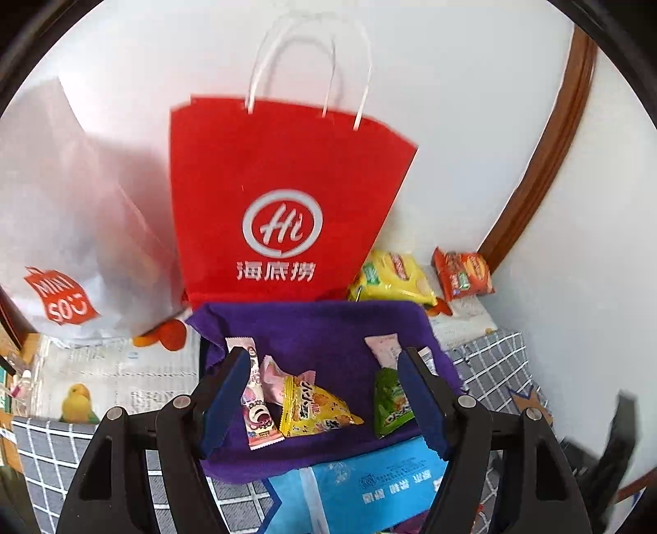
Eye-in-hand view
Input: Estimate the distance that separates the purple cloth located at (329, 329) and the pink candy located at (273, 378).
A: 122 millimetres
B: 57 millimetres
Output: A
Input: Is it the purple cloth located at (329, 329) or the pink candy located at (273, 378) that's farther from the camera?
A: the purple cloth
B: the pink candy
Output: A
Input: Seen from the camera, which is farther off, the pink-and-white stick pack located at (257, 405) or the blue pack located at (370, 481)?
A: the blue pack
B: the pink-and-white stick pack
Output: B
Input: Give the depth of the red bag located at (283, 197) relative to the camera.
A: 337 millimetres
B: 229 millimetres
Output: B
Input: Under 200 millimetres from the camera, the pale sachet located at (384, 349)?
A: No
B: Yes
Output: A
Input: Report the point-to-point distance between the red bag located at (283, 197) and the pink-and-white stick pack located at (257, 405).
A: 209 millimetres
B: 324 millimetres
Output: A
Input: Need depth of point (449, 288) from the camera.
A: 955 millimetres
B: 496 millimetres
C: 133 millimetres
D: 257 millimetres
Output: B
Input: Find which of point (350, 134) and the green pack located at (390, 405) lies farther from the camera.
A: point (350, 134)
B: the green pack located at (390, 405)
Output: B
